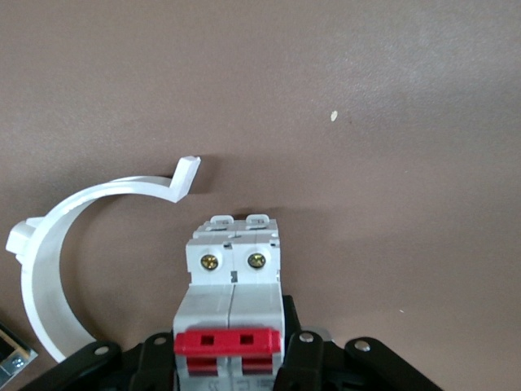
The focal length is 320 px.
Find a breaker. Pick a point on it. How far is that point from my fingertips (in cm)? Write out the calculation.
Where the fingertips would meet: pixel (241, 311), depth ≈ 16.4 cm
Breaker: pixel (229, 321), depth ≈ 10.7 cm
Forward = object depth - fingertip depth = 10.7 - 16.4 = -5.7 cm
Right of the fingertips ≈ -0.1 cm
Down from the fingertips ≈ -1.7 cm
Straight-line distance = √(forward² + right² + down²) = √((-5.7)² + (-0.1)² + (-1.7)²) = 5.9 cm
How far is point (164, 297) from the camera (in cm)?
18.2
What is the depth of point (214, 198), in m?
0.169
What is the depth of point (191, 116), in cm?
16.1
